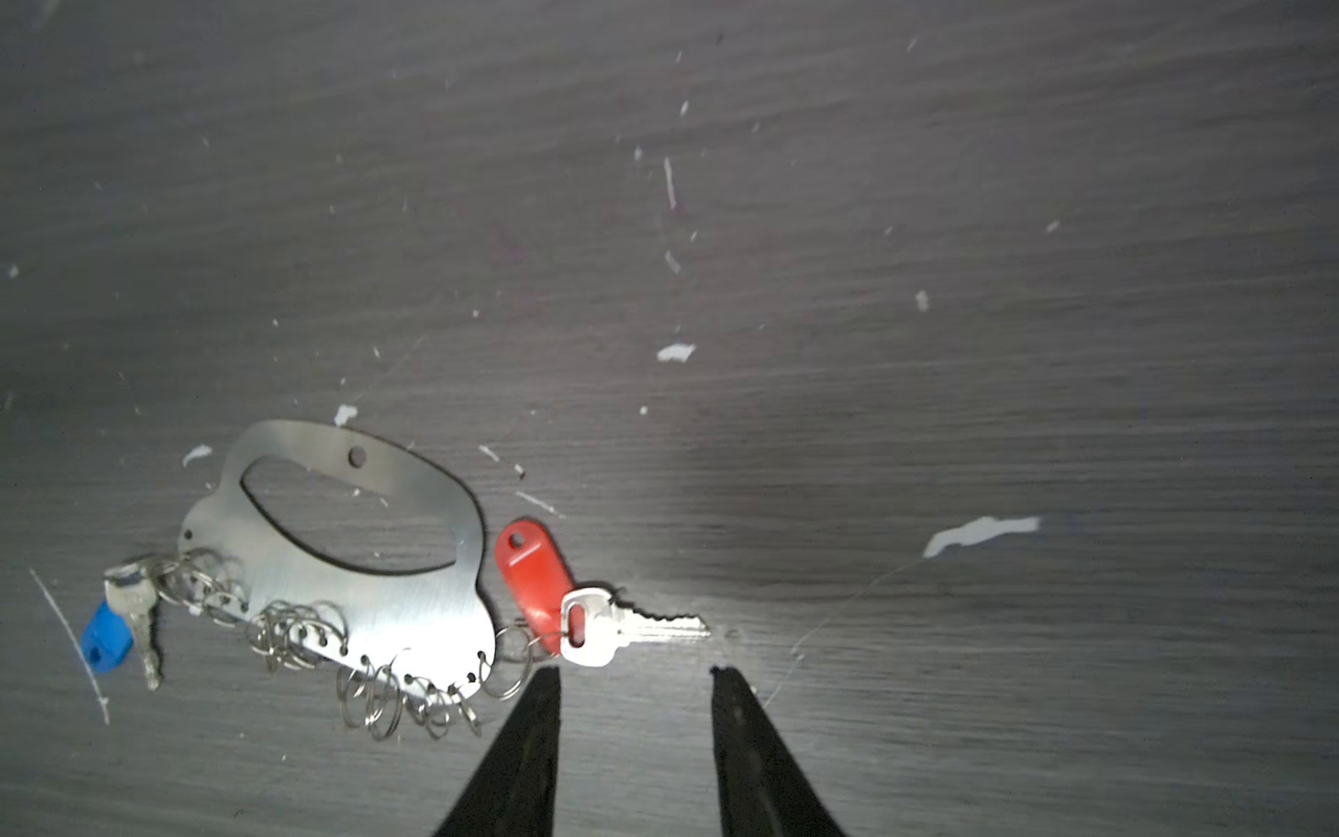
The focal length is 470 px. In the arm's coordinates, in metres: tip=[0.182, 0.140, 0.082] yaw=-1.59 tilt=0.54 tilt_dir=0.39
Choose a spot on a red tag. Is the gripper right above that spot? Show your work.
Red tag: at (533, 580)
Where the gripper would land: (682, 580)
Error right in the image ≈ -0.055 m
Error up in the image ≈ -0.002 m
Image right, in the arm's axes = (cos(yaw), sin(yaw)) = (cos(-1.59), sin(-1.59)) = (-0.019, -1.000)
Image up, in the arm's axes = (-sin(yaw), cos(yaw)) = (1.000, -0.019)
Move = error right × image right + error up × image up = -0.055 × (-0.019, -1.000) + (-0.002) × (1.000, -0.019) = (-0.001, 0.055) m
Target = tip + move = (0.182, 0.140) + (-0.001, 0.055) = (0.181, 0.195) m
Distance to move = √((-0.001)² + 0.055²) = 0.055 m
Lined up (within 0.02 m)? 0.055 ≥ 0.02, so no
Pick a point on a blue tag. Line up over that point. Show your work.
Blue tag: at (107, 639)
Where the gripper would land: (682, 580)
Error right in the image ≈ -0.259 m
Error up in the image ≈ -0.037 m
Image right, in the arm's axes = (cos(yaw), sin(yaw)) = (cos(-1.59), sin(-1.59)) = (-0.019, -1.000)
Image up, in the arm's axes = (-sin(yaw), cos(yaw)) = (1.000, -0.019)
Move = error right × image right + error up × image up = -0.259 × (-0.019, -1.000) + (-0.037) × (1.000, -0.019) = (-0.032, 0.260) m
Target = tip + move = (0.182, 0.140) + (-0.032, 0.260) = (0.150, 0.400) m
Distance to move = √((-0.032)² + 0.260²) = 0.262 m
Lined up before moving (within 0.02 m)? 0.262 ≥ 0.02, so no
